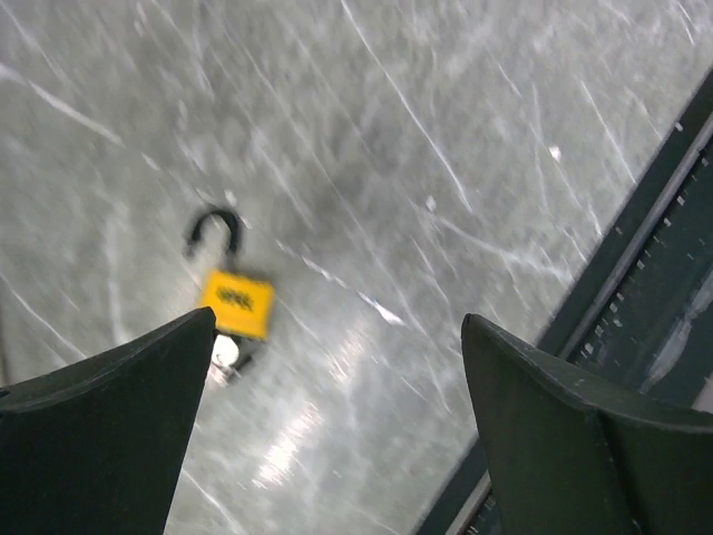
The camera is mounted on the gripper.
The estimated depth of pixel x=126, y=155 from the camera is 0.285 m.
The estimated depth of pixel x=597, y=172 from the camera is 0.340 m.
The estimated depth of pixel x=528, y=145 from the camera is 0.329 m.
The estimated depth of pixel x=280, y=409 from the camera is 0.318 m.
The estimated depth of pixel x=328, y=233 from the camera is 0.311 m.
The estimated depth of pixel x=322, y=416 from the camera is 0.323 m.
